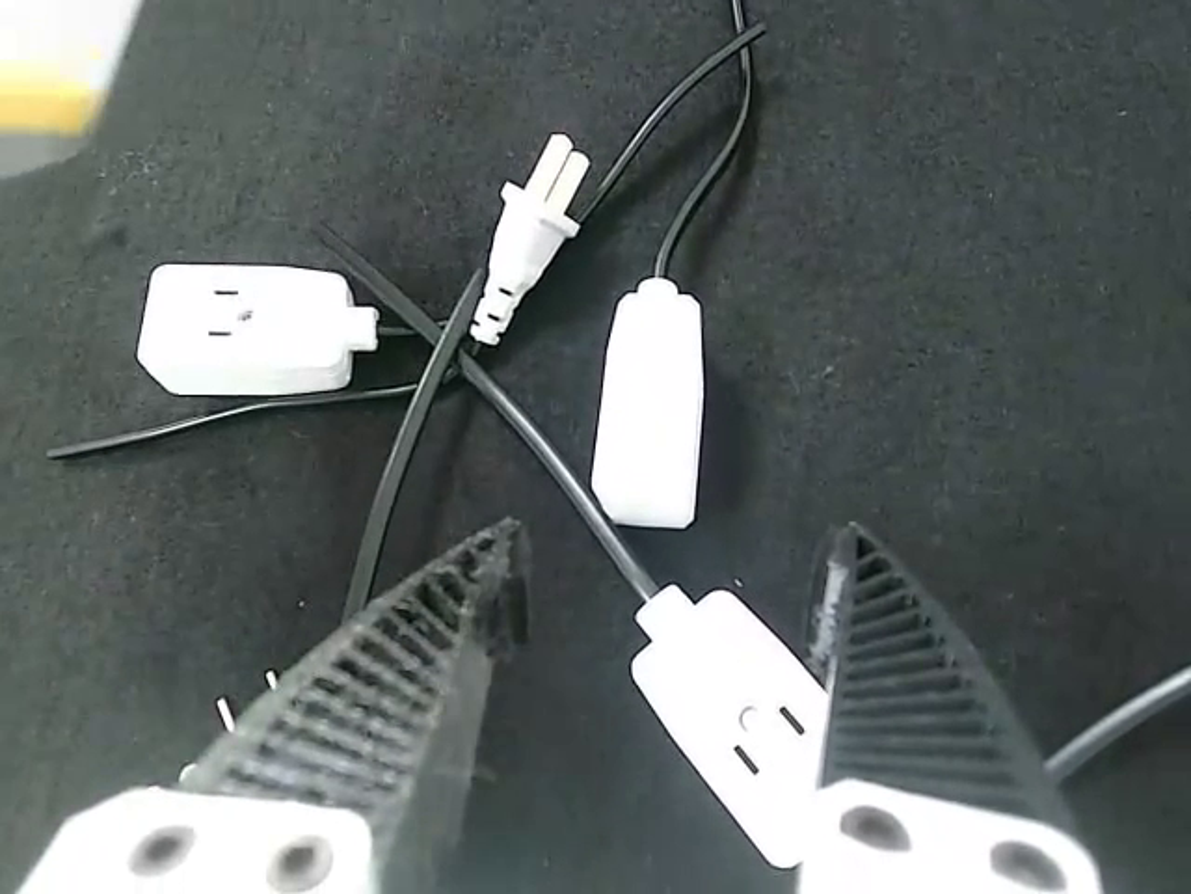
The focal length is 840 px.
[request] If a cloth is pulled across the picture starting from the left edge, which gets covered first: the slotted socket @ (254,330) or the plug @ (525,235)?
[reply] The slotted socket
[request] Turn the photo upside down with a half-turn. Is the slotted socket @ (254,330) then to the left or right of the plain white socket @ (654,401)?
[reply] Right
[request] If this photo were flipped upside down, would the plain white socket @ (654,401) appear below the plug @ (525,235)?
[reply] No
